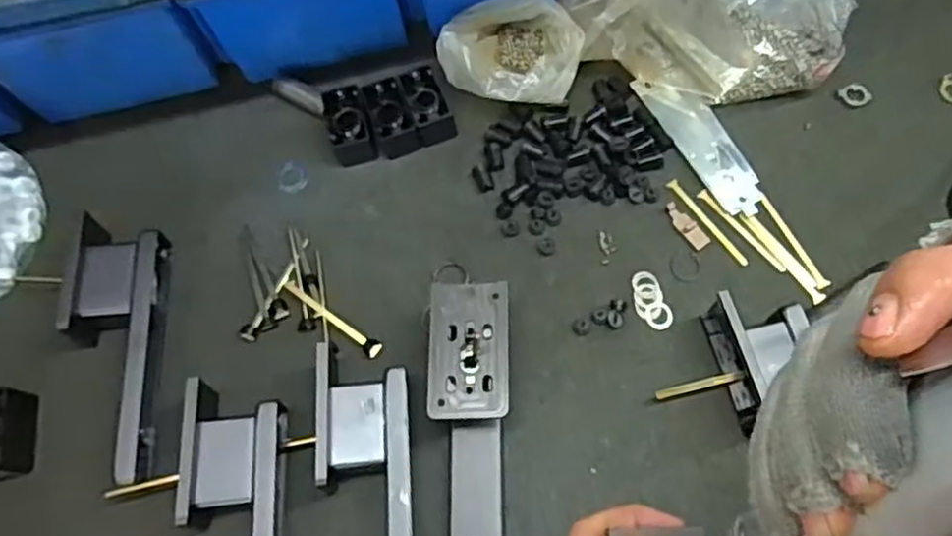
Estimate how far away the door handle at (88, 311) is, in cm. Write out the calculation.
Endpoints: (140, 233), (117, 486)
Real size ≈ 16.9 cm
Apparent size = √((140 - 117)² + (486 - 233)²) = 254 px
Focal length ≈ 720 px
Depth = focal length × real size / apparent size = 720 × 16.9 / 254 = 47.9 cm
